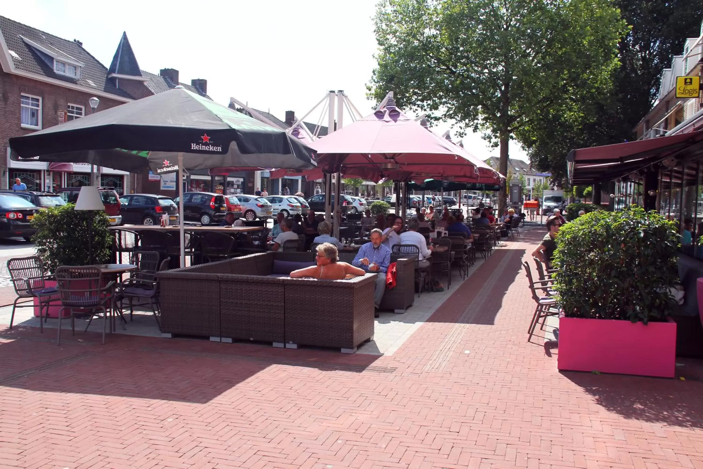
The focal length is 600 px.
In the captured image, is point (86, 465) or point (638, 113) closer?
point (86, 465)

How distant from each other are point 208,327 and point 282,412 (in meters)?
2.40

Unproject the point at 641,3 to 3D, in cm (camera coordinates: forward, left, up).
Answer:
(3312, -1599, 1269)

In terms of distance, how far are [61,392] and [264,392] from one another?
5.72 feet

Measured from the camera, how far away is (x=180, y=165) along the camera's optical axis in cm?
853

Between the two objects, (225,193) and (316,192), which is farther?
(316,192)

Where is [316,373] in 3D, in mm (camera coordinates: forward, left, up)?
(5797, 335, -1343)

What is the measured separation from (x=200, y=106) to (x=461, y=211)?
14.7m

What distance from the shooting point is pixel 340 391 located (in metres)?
5.28

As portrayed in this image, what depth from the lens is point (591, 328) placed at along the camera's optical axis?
5875 mm

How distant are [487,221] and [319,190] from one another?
145 feet

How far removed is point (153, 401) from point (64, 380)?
1.14 m

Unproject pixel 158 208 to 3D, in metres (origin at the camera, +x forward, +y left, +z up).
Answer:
(26.22, 8.40, 1.13)

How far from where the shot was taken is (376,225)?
520 inches

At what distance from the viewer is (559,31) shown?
26.8 m

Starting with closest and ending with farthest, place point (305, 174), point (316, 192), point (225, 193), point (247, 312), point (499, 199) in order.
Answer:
point (247, 312)
point (305, 174)
point (499, 199)
point (225, 193)
point (316, 192)

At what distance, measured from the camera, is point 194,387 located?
5340mm

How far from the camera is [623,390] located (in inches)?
212

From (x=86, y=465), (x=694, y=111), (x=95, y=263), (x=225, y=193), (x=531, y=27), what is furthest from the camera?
(x=225, y=193)

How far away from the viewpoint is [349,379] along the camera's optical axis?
18.4 feet

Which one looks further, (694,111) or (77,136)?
(694,111)

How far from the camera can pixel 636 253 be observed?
5.75m

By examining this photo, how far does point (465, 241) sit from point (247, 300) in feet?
23.9
